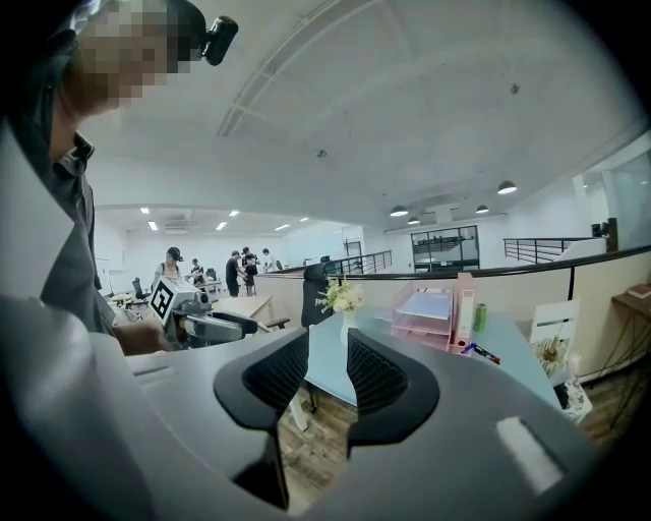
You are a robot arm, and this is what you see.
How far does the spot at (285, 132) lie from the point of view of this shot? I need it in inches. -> 89 in.
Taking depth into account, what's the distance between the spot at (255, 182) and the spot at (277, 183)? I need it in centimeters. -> 44 cm.
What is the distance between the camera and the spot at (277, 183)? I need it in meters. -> 2.79 m.
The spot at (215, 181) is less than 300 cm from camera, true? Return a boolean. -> True
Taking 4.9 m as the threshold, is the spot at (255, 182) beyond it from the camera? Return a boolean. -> False
